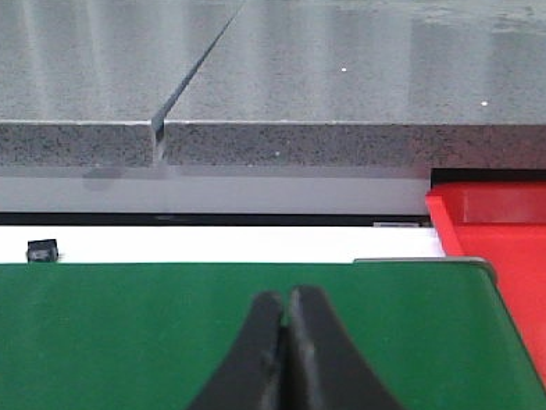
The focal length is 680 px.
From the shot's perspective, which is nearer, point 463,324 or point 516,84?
point 463,324

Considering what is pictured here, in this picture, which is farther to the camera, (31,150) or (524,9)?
(524,9)

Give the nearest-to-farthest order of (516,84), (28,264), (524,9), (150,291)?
(150,291) → (28,264) → (516,84) → (524,9)

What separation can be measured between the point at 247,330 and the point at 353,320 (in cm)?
24.7

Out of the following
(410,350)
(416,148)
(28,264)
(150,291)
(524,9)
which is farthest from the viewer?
(524,9)

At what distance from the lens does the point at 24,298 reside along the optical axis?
0.36m

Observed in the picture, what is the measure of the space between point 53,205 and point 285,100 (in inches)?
8.48

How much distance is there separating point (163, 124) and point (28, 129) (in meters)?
0.10

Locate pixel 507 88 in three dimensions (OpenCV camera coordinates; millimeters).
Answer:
(210, -104, 604)

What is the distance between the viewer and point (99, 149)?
54.2cm

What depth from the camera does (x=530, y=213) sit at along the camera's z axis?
1.840 feet

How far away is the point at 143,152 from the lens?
0.54 metres

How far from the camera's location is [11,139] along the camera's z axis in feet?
1.78

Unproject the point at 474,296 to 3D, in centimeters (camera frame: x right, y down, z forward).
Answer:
(10.3, 4.7, 35.4)

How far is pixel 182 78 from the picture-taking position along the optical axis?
644 millimetres

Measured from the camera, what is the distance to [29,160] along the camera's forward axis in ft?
1.81

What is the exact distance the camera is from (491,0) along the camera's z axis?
1.03 metres

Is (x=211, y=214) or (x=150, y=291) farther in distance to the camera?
(x=211, y=214)

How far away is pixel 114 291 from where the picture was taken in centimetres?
36.8

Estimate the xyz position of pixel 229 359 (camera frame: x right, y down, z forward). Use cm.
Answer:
(-0.6, 2.0, 9.1)

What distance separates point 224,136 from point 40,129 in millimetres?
143

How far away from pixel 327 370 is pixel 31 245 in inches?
19.08

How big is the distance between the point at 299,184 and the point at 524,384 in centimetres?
30.1
